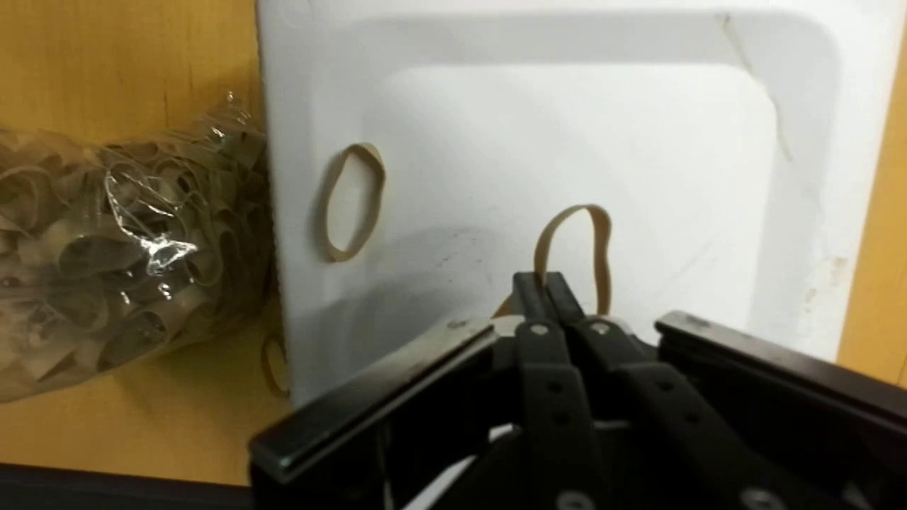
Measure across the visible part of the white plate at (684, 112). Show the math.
Actual size ~ 26.7 cm
Edges: (275, 201), (867, 201)
Size in the image = 867 - 275 = 592 px
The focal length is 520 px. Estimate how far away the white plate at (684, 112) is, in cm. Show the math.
Depth = focal length * actual size / size in the image = 520 * 26.7 / 592 = 23.5 cm
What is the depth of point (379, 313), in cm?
25.7
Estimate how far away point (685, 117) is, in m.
0.228
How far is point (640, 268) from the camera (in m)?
0.248
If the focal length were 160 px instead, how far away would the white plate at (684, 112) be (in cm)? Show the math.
Depth = focal length * actual size / size in the image = 160 * 26.7 / 592 = 7.2 cm
